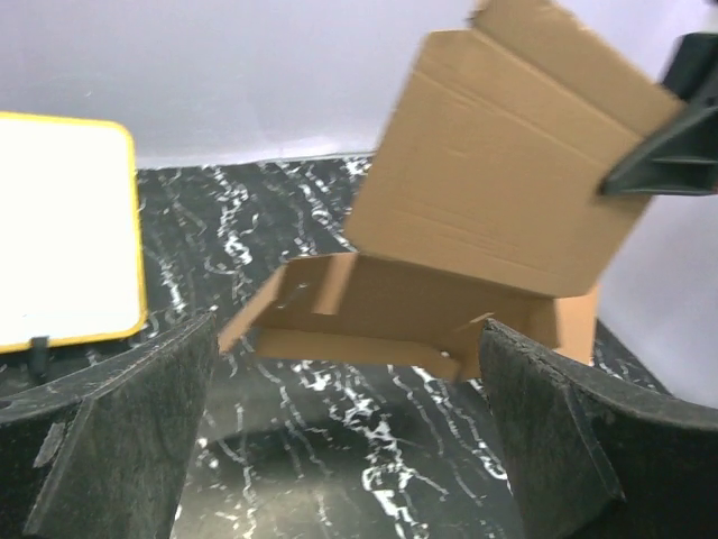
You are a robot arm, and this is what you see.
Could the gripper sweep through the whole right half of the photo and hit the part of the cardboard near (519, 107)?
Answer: yes
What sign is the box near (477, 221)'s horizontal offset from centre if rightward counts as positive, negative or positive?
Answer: positive
